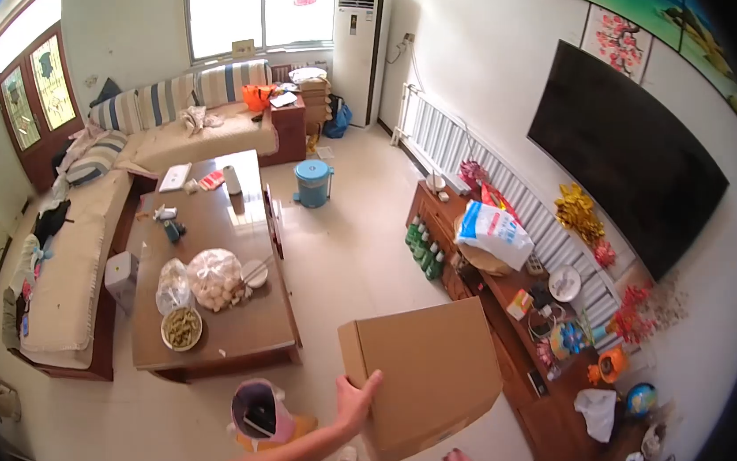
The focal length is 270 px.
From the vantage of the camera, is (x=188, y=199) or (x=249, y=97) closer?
(x=188, y=199)

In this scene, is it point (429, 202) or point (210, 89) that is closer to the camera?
point (429, 202)

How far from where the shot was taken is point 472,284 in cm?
145.2

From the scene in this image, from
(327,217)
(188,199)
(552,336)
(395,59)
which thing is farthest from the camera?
(395,59)

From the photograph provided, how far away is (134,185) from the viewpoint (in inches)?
70.52

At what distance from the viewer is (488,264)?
131.7 cm

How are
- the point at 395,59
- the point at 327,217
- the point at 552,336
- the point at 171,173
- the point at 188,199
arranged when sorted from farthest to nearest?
the point at 395,59 > the point at 327,217 > the point at 171,173 > the point at 188,199 > the point at 552,336

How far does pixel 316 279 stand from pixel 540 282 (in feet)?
4.423

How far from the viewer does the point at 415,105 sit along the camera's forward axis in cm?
228.9

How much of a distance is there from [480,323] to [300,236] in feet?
4.782

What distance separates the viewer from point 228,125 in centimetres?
206.3

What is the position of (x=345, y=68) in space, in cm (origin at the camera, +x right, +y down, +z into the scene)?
(-20.8, -163.9, 239.7)

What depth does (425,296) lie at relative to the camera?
1.695 metres

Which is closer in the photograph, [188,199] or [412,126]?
[188,199]

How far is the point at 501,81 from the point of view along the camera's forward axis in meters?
1.349

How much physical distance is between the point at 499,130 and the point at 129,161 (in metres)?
3.118

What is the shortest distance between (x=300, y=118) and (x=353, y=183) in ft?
2.429

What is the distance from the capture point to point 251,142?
209.9 cm

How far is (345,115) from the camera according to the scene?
2.673m

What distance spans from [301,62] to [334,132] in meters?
0.930

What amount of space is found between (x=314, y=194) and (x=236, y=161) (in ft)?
2.128

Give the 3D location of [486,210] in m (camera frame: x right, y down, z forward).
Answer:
(0.685, -0.113, 1.463)

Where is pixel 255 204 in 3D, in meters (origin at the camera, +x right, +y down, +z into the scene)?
(-0.612, -0.143, 1.387)
